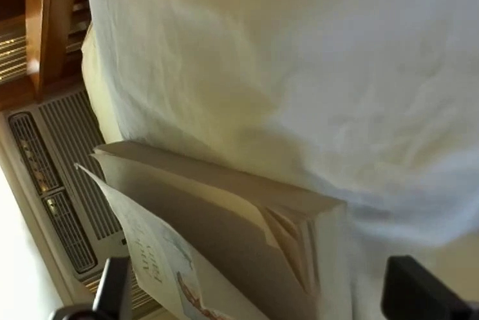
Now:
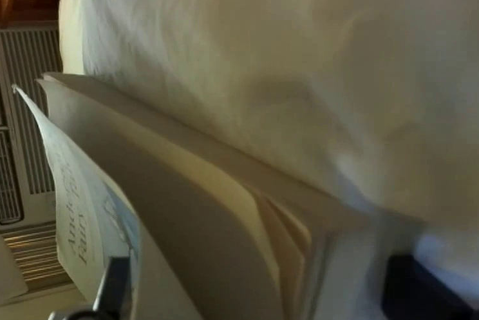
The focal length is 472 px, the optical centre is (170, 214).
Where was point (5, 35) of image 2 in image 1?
[43, 108]
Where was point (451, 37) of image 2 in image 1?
[342, 79]
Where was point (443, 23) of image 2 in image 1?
[334, 72]
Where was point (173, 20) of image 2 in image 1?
[175, 98]
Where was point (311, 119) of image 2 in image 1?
[280, 144]
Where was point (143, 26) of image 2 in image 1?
[157, 104]
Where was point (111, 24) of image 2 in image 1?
[134, 105]
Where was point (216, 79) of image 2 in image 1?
[214, 131]
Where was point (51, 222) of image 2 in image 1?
[122, 260]
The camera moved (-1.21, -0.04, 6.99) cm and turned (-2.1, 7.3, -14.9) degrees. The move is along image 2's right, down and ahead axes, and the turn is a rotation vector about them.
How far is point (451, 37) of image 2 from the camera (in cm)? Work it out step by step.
In image 1: (342, 79)
Lens distortion: small
Corrected for the turn = (342, 79) rotated by (2.1, -7.3, 14.9) degrees = (308, 106)
Disparity in x = 308 - 451 = -143 px
Pixels from centre = 308 - 170 = 138 px
Depth = (focal length * move right - pixels from centre * move ahead) / disparity = (472 * (-1.21) - 138 * 6.99) / (-143) = (-571.12 - 964.62) / (-143) = -1535.74 / (-143) = 10.7 cm
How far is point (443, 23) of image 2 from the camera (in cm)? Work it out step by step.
In image 1: (334, 72)
Lens distortion: small
Corrected for the turn = (334, 72) rotated by (2.1, -7.3, 14.9) degrees = (303, 97)
Disparity in x = 303 - 443 = -140 px
Pixels from centre = 303 - 170 = 133 px
Depth = (focal length * move right - pixels from centre * move ahead) / disparity = (472 * (-1.21) - 133 * 6.99) / (-140) = (-571.12 - 929.67) / (-140) = -1500.79 / (-140) = 10.7 cm
